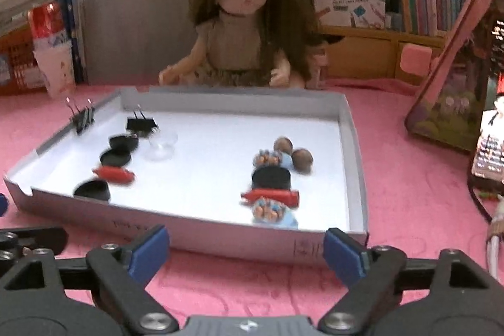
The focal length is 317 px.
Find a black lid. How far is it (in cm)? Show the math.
Position in the image: (271, 178)
Endpoints: (251, 176), (290, 177)
Size in pixels = sqrt((290 - 251)**2 + (177 - 176)**2) = 39 px
Physical size ~ 3.3 cm
Depth = focal length * physical size / size in pixels = 317 * 3.3 / 39 = 26.8 cm
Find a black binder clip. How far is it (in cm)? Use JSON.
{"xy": [142, 126], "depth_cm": 34.6}
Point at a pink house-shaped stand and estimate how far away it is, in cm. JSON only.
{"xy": [478, 53], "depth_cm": 25.4}
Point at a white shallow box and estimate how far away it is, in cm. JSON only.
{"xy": [232, 234], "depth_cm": 19.1}
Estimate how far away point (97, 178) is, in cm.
28.3
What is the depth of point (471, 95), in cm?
28.0
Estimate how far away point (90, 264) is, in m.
0.079
